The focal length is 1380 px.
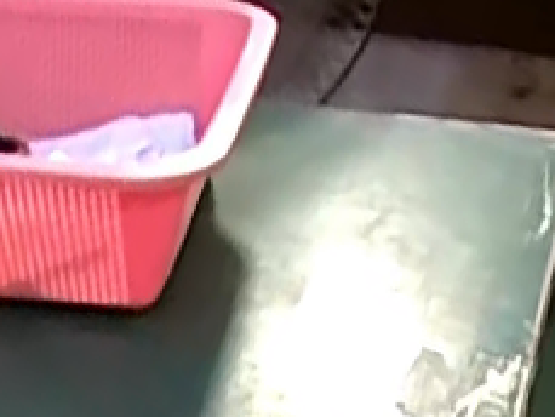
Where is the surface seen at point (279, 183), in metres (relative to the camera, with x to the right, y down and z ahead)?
(0.001, -0.012, 0.679)

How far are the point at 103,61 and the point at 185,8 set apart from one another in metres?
0.057

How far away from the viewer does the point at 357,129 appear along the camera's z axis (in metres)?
0.748

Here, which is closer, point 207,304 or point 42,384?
point 42,384

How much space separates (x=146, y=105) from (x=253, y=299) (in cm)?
15.1

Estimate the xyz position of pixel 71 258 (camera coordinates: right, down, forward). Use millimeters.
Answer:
(-83, 20, 552)

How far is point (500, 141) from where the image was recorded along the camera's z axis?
736 mm

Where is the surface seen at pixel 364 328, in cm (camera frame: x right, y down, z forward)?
(4.3, 6.0, 69.0)

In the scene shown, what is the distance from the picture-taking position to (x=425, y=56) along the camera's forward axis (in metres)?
1.894

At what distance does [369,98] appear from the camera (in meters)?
1.914

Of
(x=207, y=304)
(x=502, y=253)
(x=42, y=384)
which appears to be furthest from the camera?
(x=502, y=253)

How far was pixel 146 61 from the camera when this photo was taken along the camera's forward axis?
2.226 ft

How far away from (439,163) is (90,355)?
241 millimetres

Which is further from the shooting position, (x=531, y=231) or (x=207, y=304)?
(x=531, y=231)

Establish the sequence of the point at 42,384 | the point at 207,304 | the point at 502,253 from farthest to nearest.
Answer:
1. the point at 502,253
2. the point at 207,304
3. the point at 42,384

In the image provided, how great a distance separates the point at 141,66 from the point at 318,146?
0.106 meters

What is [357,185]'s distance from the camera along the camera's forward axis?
2.238ft

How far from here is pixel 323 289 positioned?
685 mm

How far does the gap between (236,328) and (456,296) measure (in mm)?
120

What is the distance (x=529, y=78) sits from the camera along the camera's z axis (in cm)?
203.4

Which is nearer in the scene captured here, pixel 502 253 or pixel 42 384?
pixel 42 384

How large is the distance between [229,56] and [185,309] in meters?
0.136

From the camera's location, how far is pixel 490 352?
56.0 centimetres
